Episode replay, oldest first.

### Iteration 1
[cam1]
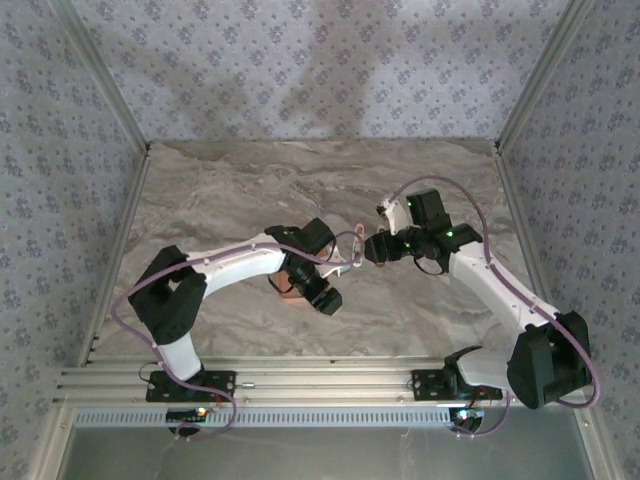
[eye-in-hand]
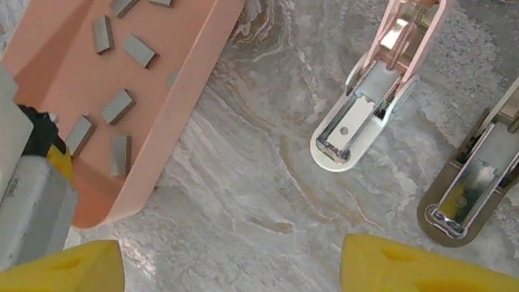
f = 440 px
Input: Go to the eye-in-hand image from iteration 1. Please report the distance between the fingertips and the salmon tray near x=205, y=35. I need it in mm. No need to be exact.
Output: about 160 millimeters

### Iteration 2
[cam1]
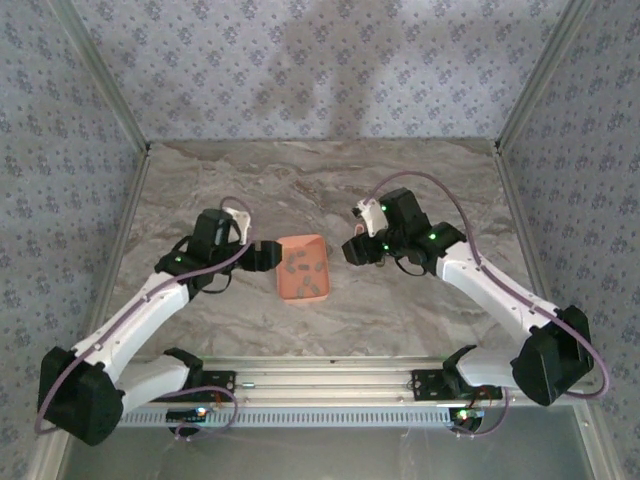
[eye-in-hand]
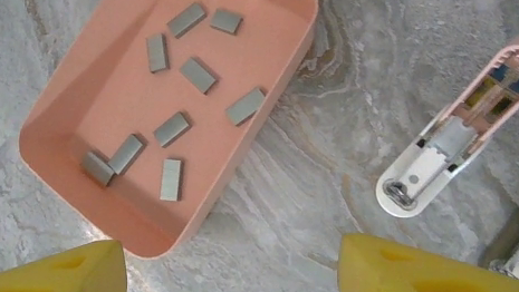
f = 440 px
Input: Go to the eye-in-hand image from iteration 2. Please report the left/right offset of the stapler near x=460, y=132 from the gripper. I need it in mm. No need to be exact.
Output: right: 119 millimeters
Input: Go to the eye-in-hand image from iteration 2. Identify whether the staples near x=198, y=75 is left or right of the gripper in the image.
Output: left
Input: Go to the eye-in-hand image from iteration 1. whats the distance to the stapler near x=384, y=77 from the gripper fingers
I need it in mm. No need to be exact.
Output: about 149 millimeters
